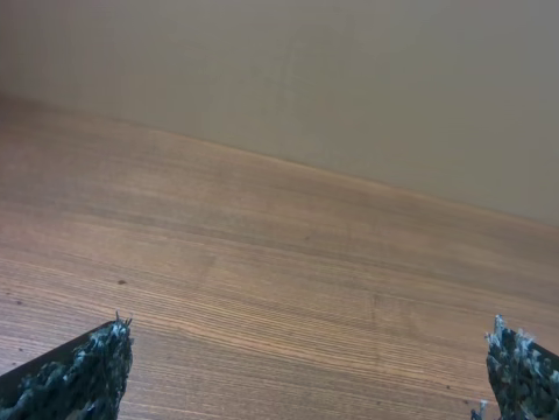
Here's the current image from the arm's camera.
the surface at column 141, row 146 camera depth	56.4 cm
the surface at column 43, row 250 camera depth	35.0 cm
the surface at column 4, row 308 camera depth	29.3 cm
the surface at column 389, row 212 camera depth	53.1 cm
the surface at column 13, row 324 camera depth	28.2 cm
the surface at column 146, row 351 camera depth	28.0 cm
